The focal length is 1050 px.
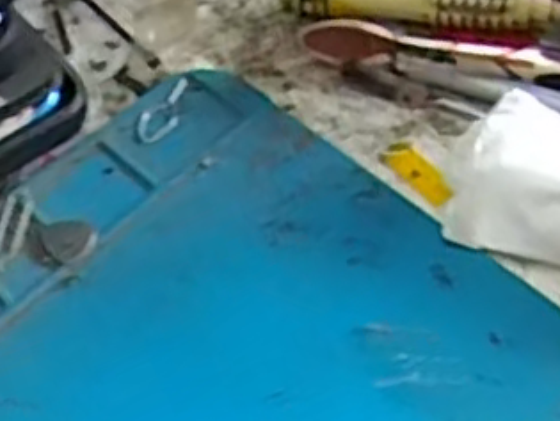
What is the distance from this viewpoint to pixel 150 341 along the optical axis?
291 millimetres

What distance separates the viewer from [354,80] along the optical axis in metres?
0.342

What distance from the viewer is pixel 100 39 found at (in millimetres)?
366

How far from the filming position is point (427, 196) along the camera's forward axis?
31.1 centimetres

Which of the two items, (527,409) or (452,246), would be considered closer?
(527,409)

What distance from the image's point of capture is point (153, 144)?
13.02 inches

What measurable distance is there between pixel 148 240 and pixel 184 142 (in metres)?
0.037

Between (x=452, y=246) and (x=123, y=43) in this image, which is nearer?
(x=452, y=246)

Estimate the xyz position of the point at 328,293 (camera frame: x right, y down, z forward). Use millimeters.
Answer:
(13, 23, 295)

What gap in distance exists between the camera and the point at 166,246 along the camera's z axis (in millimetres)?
309

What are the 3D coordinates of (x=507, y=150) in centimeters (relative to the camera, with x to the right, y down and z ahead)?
(6.3, -1.7, 29.1)

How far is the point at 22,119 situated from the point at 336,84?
0.323ft

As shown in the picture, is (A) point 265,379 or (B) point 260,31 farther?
(B) point 260,31

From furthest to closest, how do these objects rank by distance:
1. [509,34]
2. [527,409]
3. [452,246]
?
[509,34] → [452,246] → [527,409]

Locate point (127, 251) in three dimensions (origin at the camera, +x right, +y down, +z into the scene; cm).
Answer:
(-4.4, 1.2, 30.9)

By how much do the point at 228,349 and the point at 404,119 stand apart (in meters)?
0.096

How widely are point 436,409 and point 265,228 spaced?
7.6 centimetres

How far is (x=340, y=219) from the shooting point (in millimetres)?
310

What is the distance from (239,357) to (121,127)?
0.305 feet

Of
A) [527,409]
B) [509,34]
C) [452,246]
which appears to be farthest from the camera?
[509,34]

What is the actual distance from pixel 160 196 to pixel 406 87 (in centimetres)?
8.7

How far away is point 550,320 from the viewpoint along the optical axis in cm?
28.3

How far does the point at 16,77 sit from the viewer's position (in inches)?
11.83
